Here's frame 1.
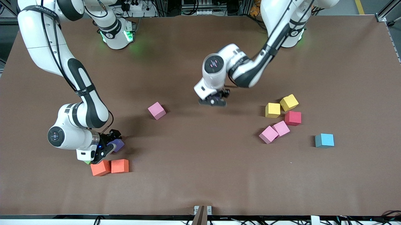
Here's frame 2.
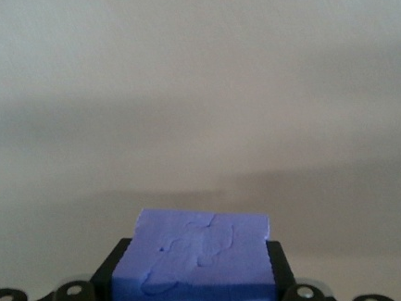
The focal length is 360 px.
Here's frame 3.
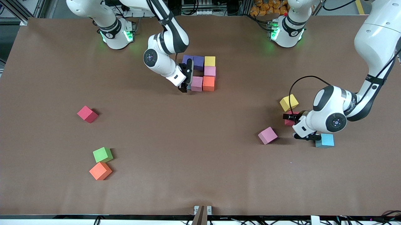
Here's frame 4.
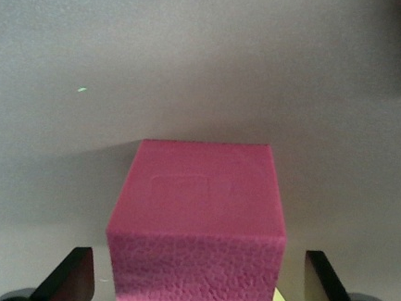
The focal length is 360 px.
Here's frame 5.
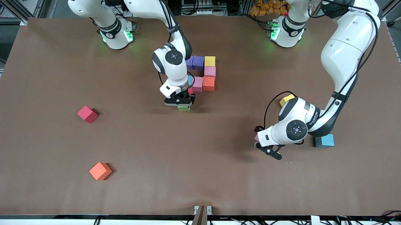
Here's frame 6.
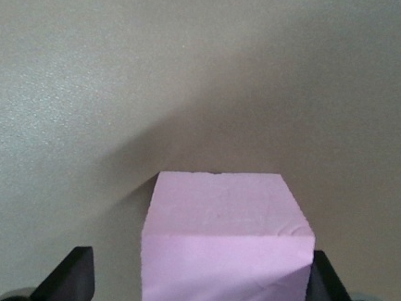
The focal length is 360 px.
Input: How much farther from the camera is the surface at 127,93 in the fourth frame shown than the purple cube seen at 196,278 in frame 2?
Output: 2.8 centimeters
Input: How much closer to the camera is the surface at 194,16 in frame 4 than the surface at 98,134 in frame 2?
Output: 10.3 centimeters
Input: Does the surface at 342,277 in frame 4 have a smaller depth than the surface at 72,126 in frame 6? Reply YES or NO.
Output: NO
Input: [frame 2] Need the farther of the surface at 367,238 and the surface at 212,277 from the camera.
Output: the surface at 367,238
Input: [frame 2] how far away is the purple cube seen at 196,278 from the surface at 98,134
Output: 14.1 centimeters
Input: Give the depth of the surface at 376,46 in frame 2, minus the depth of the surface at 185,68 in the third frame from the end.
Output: 5.5 centimeters
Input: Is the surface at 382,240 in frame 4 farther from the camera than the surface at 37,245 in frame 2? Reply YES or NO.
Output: NO
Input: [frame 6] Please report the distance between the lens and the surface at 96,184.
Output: 18.6 centimeters
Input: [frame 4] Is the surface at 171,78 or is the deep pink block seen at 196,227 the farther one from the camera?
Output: the surface at 171,78
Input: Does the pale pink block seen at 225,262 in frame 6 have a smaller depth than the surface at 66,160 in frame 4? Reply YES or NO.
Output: YES
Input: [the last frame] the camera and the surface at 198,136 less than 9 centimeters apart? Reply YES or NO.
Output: NO
